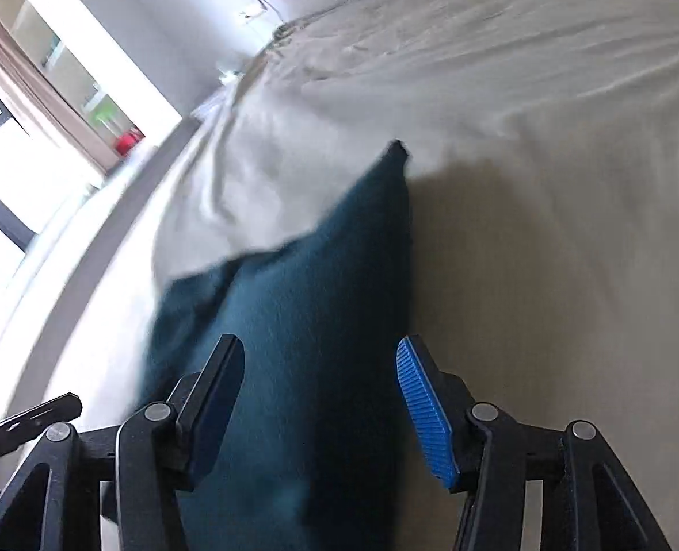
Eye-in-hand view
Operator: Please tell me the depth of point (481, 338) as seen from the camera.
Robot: about 0.193 m
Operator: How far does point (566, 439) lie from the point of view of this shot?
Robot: about 0.067 m
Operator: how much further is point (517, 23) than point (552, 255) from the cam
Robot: about 0.207 m
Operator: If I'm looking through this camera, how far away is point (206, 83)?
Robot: about 2.095 m
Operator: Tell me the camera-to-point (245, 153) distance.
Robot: about 0.564 m
